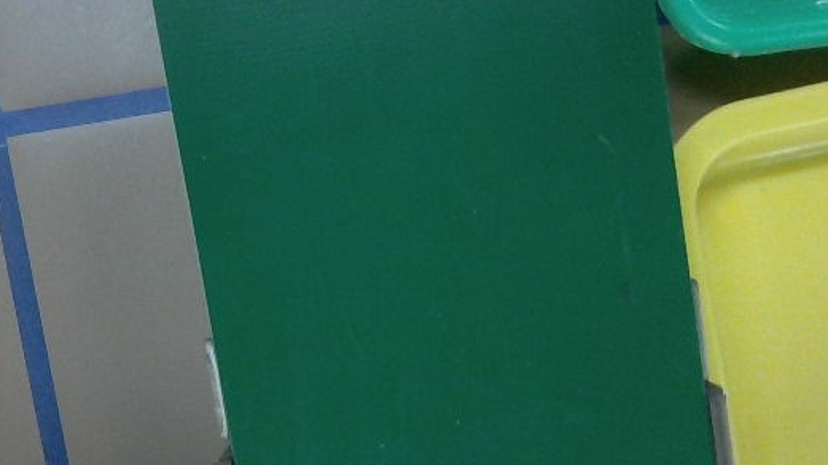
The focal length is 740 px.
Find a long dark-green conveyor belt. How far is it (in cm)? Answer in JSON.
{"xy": [416, 72], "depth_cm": 22.5}
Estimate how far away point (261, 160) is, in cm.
22.9
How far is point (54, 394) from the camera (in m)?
0.31
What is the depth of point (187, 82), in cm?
22.7
